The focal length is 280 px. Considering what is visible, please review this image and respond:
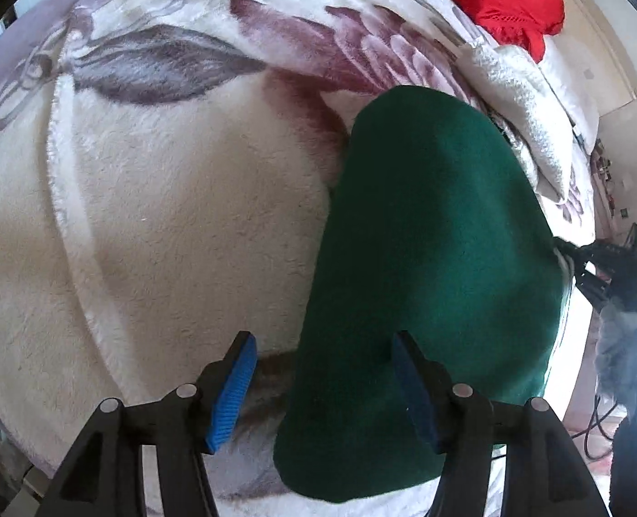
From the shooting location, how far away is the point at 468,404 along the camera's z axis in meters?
0.067

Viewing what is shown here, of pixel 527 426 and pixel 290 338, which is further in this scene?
pixel 290 338

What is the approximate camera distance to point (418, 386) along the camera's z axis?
84 mm

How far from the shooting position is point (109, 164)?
0.463 ft

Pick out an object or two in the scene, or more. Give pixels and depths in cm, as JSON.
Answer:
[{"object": "dark green fleece garment", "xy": [429, 271], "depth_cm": 13.6}]

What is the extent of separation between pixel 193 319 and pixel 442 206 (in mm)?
162

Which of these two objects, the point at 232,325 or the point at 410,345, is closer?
the point at 410,345

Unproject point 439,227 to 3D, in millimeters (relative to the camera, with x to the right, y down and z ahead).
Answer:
(66, -17, 141)

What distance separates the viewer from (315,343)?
0.437 ft

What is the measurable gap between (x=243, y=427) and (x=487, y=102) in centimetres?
56.3

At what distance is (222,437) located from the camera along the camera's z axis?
0.226 feet

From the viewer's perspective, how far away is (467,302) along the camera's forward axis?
0.146m

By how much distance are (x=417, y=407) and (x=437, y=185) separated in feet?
0.391

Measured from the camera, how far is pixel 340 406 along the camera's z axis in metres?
0.115

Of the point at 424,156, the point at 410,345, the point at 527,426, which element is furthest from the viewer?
the point at 424,156

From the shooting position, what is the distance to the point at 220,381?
8.2cm

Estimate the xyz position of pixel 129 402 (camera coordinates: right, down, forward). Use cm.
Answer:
(-12.1, 9.2, 12.7)

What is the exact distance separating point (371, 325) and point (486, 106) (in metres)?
0.472
